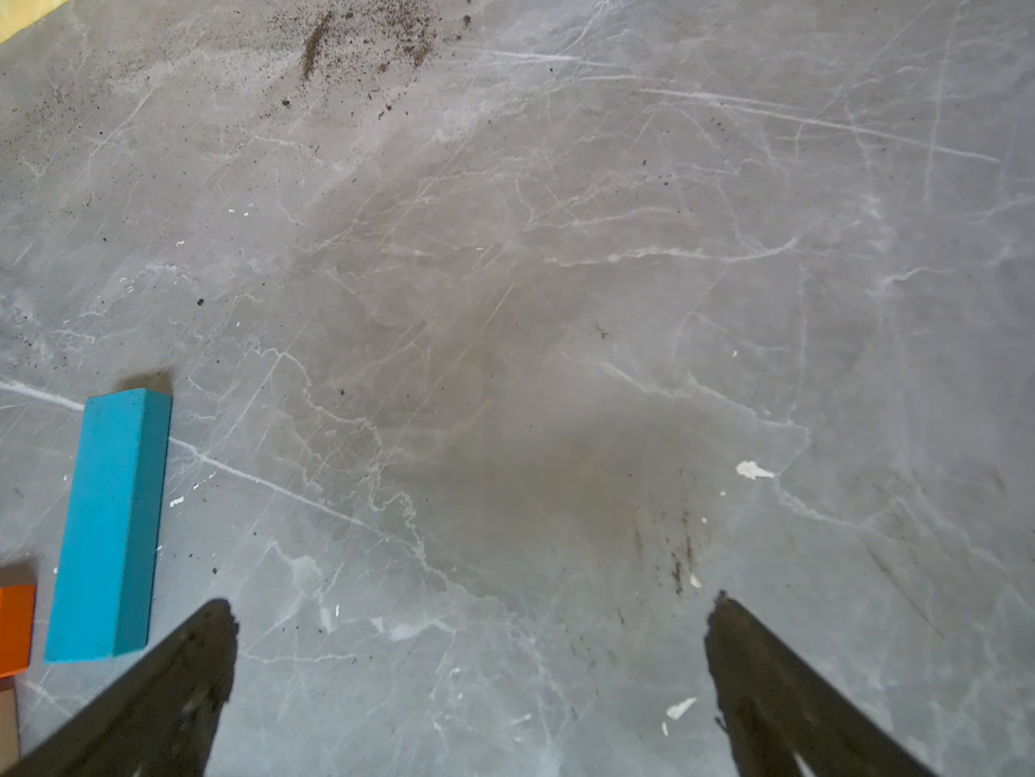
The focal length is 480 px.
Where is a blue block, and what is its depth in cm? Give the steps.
Position in the image: (111, 522)
Endpoints: (66, 521), (159, 536)
Size in pixels = √((159 - 66)² + (536 - 521)²) = 94 px
Real size ≈ 3.5 cm
Distance from the camera = focal length · real size / size in pixels = 480 · 3.5 / 94 = 17.9 cm
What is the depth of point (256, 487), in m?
0.187
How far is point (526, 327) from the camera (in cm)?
18.1
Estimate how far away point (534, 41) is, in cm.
22.1
